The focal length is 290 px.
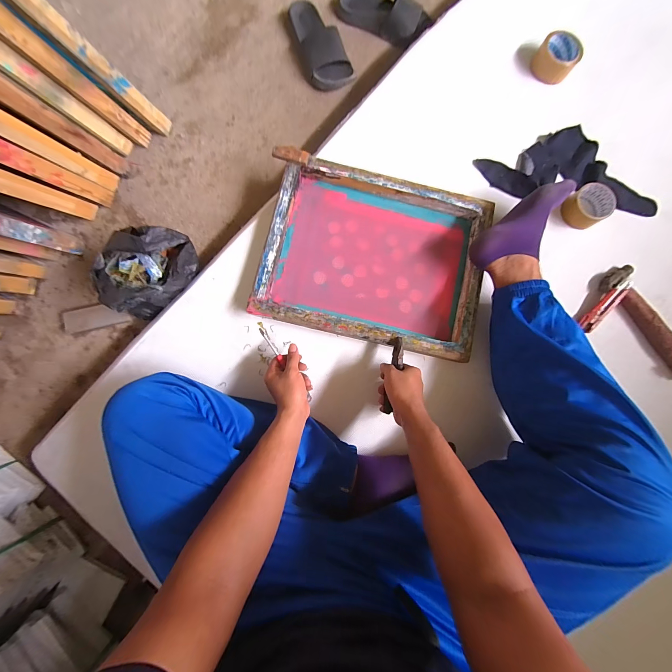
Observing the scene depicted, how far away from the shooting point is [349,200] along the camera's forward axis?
64.7cm

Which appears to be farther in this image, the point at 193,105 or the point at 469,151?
the point at 193,105

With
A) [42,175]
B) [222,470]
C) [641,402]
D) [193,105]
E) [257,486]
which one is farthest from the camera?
[193,105]

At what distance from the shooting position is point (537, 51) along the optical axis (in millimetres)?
683

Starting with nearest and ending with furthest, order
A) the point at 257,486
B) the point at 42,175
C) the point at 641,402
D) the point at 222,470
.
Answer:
1. the point at 257,486
2. the point at 222,470
3. the point at 42,175
4. the point at 641,402

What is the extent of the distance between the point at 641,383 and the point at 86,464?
3.869 ft

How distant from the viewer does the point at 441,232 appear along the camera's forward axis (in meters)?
0.640

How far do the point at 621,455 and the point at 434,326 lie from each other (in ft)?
1.130

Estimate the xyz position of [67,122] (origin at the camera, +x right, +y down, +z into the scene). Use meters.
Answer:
(-0.508, -0.405, 0.548)

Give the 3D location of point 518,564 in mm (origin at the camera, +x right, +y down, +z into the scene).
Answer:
(195, 244, 309)

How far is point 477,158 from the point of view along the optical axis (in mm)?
666

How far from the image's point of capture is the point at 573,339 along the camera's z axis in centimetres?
47.3

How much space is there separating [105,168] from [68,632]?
37.00 inches

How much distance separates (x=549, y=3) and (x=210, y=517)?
1.336 metres

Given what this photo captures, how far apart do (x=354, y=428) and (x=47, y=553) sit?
61.5cm

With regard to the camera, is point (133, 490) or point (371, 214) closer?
point (133, 490)

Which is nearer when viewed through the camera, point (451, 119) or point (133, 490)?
point (133, 490)

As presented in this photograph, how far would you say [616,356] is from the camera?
0.643m

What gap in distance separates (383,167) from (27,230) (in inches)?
29.05

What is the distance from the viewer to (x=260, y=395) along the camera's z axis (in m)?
0.594

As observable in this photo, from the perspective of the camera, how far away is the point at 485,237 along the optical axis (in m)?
0.568

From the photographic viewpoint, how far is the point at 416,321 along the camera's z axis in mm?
625

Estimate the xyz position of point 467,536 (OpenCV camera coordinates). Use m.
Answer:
(0.152, 0.232, 0.335)
